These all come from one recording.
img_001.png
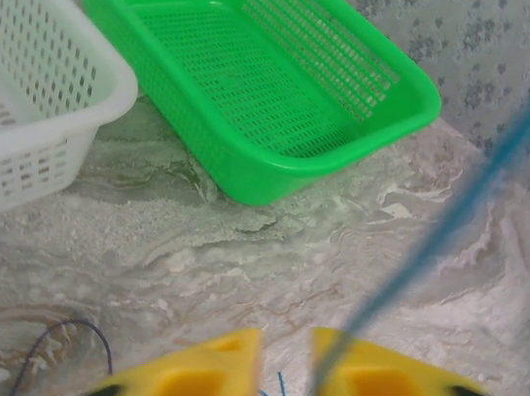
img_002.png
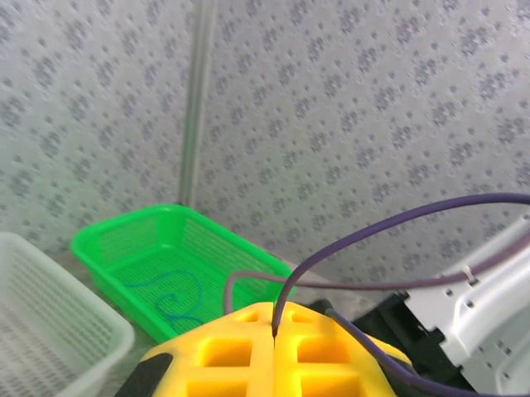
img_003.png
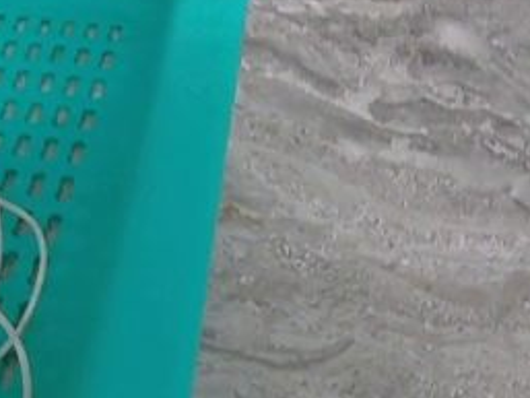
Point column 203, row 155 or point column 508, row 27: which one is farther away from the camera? Point column 508, row 27 sits farther back.
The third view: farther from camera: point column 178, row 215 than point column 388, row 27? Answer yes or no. No
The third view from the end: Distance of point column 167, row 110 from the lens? Around 343 mm.
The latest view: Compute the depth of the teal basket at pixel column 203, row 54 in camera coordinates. Approximately 147 mm.
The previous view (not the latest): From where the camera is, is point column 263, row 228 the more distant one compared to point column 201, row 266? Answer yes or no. Yes
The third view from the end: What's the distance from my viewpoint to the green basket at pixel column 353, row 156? 276 mm or so.
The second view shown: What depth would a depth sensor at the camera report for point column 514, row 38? Maybe 547 mm.
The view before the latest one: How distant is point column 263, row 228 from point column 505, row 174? approx 571 mm
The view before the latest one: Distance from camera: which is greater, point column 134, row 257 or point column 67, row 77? Probably point column 134, row 257.
